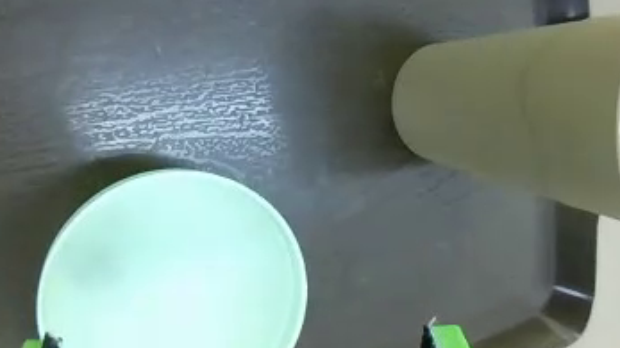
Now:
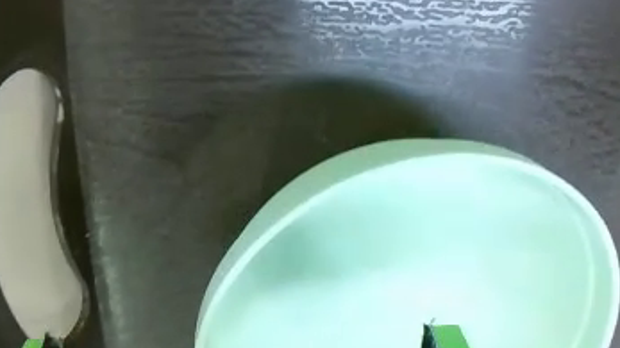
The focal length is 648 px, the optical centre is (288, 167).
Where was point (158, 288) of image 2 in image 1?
[18, 311]
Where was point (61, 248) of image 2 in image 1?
out of view
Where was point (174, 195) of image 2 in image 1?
[18, 246]
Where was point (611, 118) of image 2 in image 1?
[298, 152]
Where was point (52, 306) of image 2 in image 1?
out of view
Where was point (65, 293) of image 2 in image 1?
out of view
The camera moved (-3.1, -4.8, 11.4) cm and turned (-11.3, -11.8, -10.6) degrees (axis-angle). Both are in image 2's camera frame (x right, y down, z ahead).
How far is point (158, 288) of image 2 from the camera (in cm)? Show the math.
In image 1: (18, 311)
Lens distortion: too large to triangulate
Estimated depth ~ 20.0 cm
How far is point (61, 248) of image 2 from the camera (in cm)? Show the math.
In image 1: out of view, so can't triangulate
Estimated depth ~ 18.9 cm
